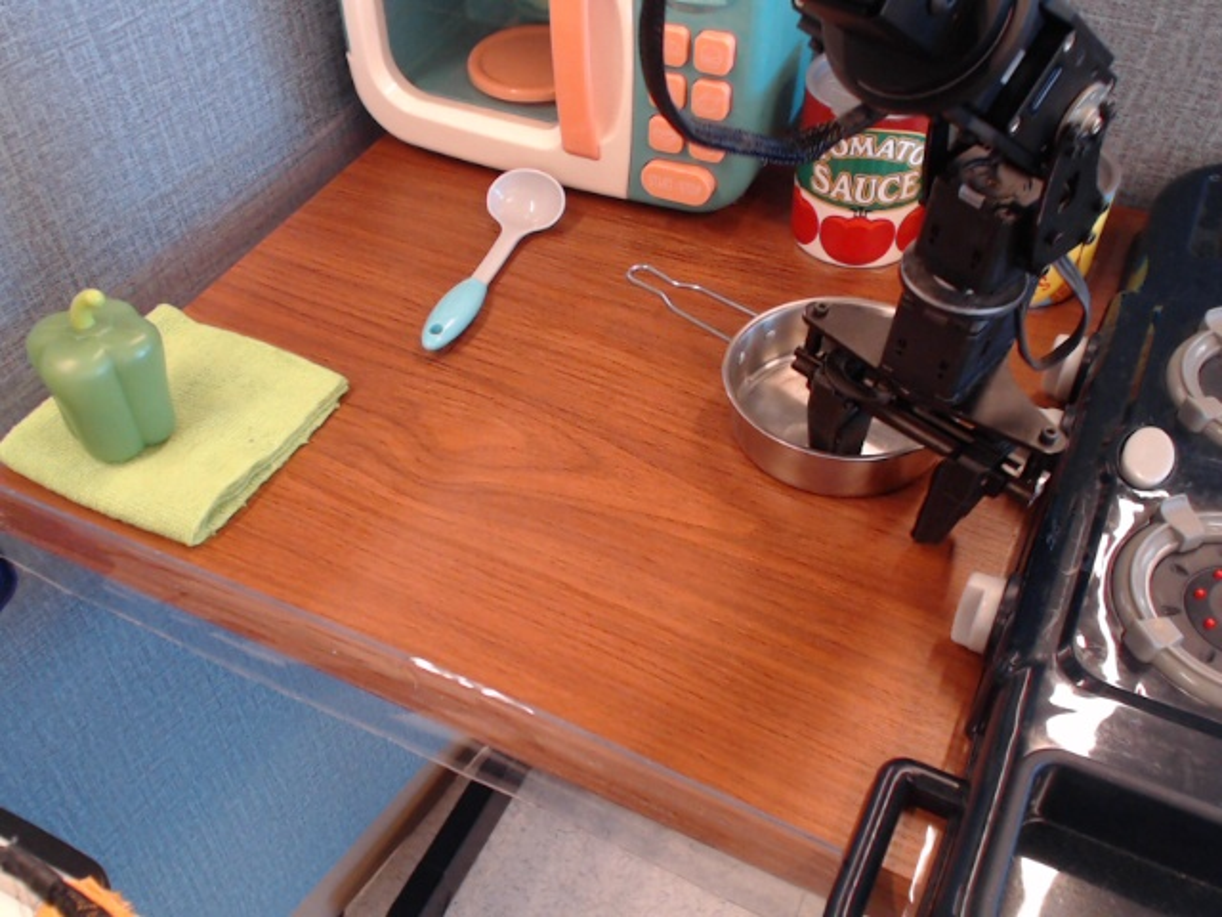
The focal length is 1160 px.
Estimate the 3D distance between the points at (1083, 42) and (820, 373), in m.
0.16
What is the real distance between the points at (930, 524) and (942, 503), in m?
0.01
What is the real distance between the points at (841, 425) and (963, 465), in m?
0.05
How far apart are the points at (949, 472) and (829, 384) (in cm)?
5.3
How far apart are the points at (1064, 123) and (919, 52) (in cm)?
8.6
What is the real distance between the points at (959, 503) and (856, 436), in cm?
6.1
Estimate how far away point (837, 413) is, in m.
0.43
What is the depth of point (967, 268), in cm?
35.5
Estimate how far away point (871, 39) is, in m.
0.24
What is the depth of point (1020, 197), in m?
0.34
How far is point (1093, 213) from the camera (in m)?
0.35
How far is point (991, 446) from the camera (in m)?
0.40
